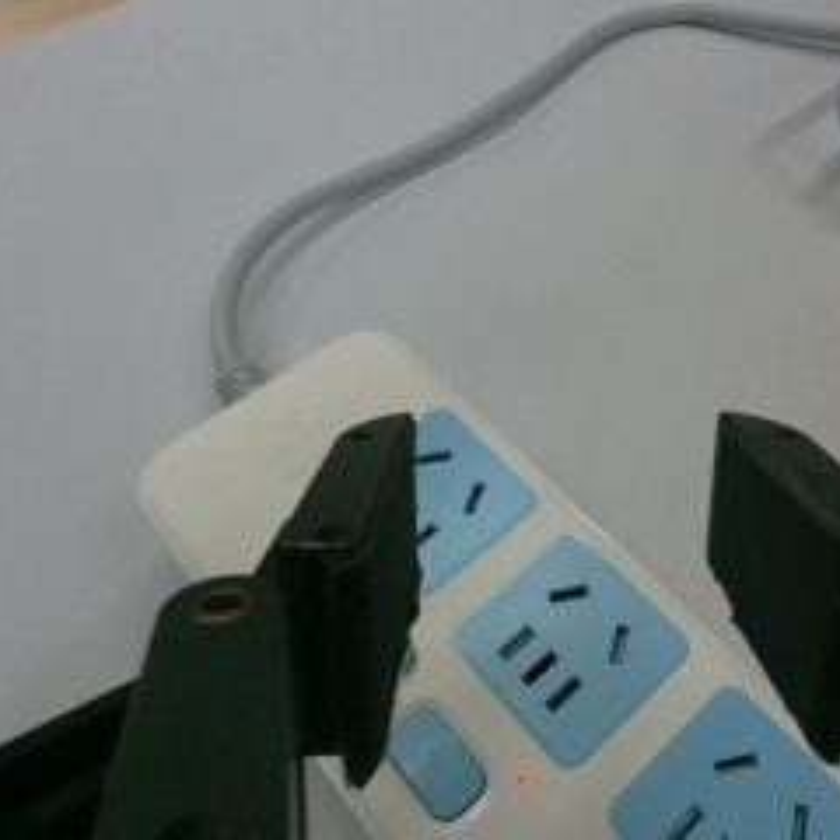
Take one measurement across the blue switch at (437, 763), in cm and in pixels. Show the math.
True span ≈ 1.1 cm
Endpoints: (410, 784), (464, 744)
Span in pixels = sqrt((464 - 410)^2 + (784 - 744)^2) = 67 px
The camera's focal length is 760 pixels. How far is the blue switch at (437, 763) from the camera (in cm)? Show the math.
Distance from the camera = focal length * true span / span in pixels = 760 * 1.1 / 67 = 12.5 cm
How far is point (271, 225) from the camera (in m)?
0.241
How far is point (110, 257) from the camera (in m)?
0.245
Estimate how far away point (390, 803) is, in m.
0.131
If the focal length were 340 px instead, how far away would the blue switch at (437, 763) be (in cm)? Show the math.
Distance from the camera = focal length * true span / span in pixels = 340 * 1.1 / 67 = 5.6 cm
